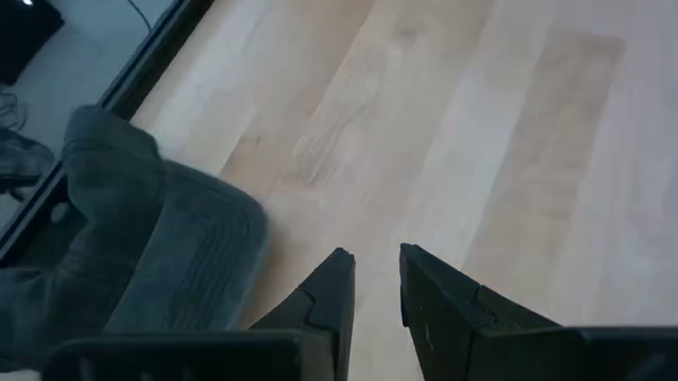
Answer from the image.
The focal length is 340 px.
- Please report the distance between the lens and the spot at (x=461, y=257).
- 213 millimeters
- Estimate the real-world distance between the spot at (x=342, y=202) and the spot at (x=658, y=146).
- 202 millimeters
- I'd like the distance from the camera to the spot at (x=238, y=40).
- 314 millimeters
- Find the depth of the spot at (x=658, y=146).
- 212 millimeters
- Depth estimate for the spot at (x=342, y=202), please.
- 241 millimeters
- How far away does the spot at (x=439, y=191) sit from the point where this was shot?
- 230 millimeters
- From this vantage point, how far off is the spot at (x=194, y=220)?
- 225 millimeters
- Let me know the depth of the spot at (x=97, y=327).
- 206 millimeters
